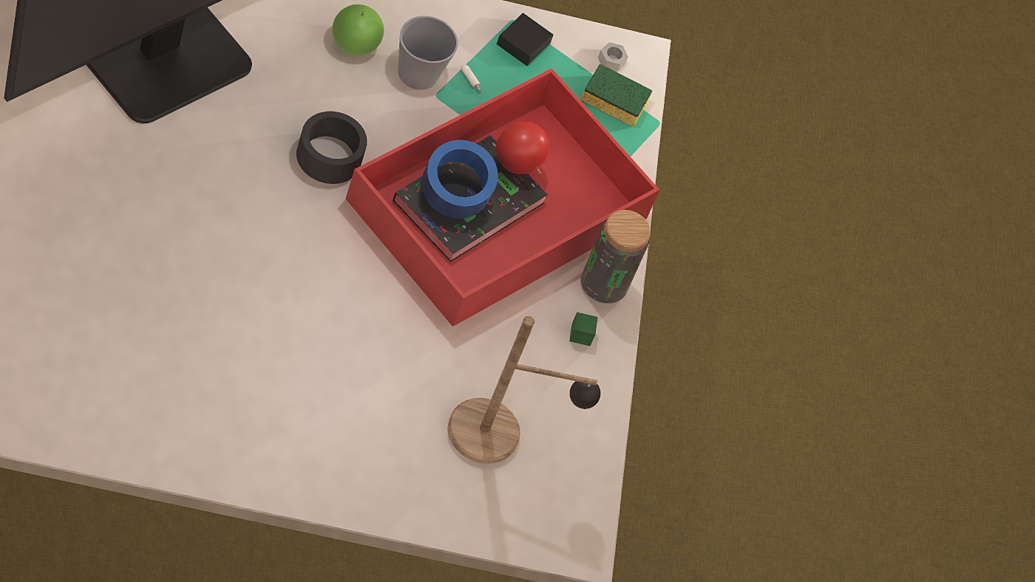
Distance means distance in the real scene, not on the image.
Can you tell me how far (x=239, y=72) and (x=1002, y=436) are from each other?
1674 mm

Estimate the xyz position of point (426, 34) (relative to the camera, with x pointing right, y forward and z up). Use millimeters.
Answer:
(-139, 4592, 390)

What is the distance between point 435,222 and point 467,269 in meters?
0.084

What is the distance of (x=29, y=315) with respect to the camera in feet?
13.844

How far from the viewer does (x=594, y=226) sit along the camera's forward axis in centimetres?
443.3

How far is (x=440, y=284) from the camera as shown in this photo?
14.238 ft

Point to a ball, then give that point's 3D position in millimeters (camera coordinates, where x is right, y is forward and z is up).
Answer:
[584, 394], at (91, 4127, -142)

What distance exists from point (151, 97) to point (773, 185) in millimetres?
1551

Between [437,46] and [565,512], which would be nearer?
[565,512]

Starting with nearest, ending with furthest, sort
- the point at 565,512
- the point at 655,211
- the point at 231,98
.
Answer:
the point at 565,512 → the point at 231,98 → the point at 655,211

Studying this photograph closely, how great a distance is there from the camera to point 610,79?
15.258 feet

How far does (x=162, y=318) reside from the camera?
4265 millimetres

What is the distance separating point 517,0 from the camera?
5743 millimetres

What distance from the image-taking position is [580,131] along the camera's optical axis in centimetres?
458.2

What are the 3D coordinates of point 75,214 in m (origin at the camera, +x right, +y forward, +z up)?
(-0.632, 4.330, 0.109)

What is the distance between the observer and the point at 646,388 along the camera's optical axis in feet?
17.426

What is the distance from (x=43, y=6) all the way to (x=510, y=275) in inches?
30.18
